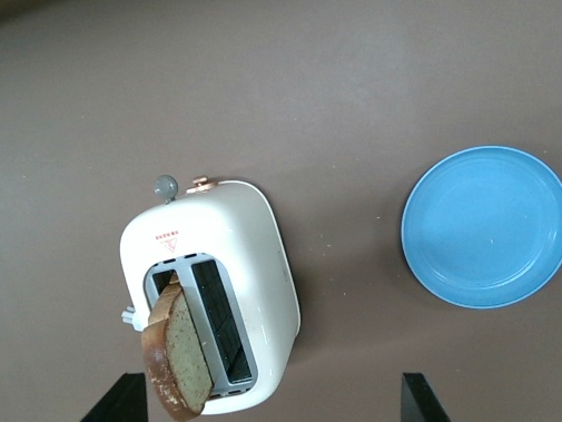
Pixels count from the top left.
1. What distance separates the white toaster at (249, 270) from the camera? (Unit: centimetres)
About 41.7 cm
2. I'd like the distance from the camera to the blue plate at (489, 226). (Unit: centimetres)
About 51.7 cm
3. For this image, determine the depth of the spot at pixel (116, 60). (Unit: centimetres)
About 55.8 cm
4. How far back from the lens is the spot at pixel (530, 385)? (Unit: centimetres)
About 54.7 cm
5. From where this photo was taken, how far away is the spot at pixel (31, 212)? (Unit: centimetres)
About 61.5 cm
6. The spot at pixel (554, 395) and the spot at pixel (198, 344): which one is nearer to the camera?
The spot at pixel (198, 344)
7. How far into the scene is the spot at pixel (132, 5), counting from the camera? (Unit: centimetres)
About 54.3 cm
